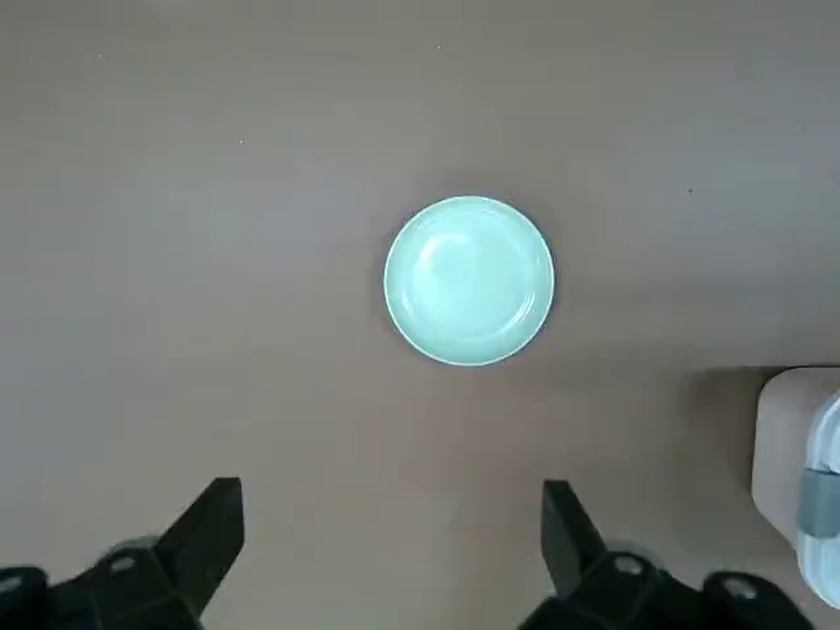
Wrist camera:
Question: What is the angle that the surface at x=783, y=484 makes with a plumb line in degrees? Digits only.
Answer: 12

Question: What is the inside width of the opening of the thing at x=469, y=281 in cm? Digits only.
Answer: 18.4

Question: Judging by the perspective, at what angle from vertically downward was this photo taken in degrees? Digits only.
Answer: 8

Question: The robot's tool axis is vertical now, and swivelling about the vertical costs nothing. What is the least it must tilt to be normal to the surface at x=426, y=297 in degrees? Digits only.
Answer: 2

